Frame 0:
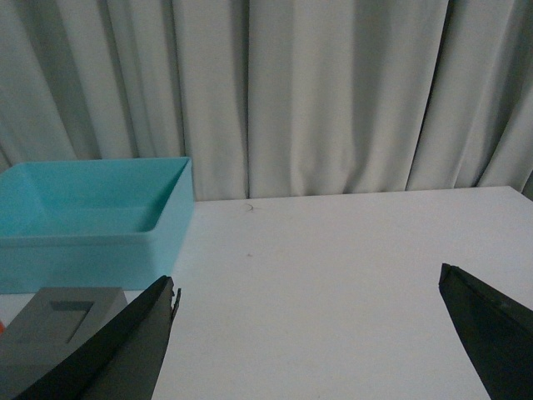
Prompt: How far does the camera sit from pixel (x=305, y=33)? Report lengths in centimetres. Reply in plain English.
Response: Roughly 49.1 cm from the viewpoint.

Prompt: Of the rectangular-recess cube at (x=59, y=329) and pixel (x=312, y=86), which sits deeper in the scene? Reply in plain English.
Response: Pixel (x=312, y=86) is farther.

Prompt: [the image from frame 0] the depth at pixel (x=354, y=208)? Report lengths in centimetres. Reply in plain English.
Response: It's roughly 62.2 cm from the lens.

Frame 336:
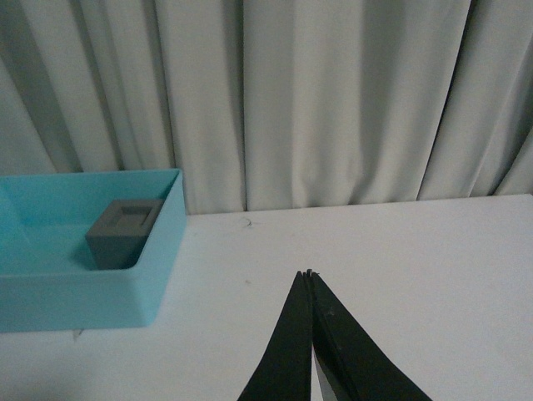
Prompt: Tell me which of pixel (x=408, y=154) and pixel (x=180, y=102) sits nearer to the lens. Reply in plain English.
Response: Looks like pixel (x=180, y=102).

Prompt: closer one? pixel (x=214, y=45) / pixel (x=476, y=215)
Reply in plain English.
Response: Pixel (x=214, y=45) sits closer.

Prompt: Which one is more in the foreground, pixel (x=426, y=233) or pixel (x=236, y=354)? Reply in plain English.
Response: Pixel (x=236, y=354).

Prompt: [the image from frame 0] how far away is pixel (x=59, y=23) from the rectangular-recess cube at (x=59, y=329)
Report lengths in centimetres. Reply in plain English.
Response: Straight line: 43.5 cm.

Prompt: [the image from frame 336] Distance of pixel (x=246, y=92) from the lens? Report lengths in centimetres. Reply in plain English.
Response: I'd say 47.5 cm.

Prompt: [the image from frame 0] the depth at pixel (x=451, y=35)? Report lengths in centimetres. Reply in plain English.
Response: About 49.9 cm from the camera.

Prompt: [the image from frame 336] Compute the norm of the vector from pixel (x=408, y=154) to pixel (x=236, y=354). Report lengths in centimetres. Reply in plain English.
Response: roughly 41.0 cm

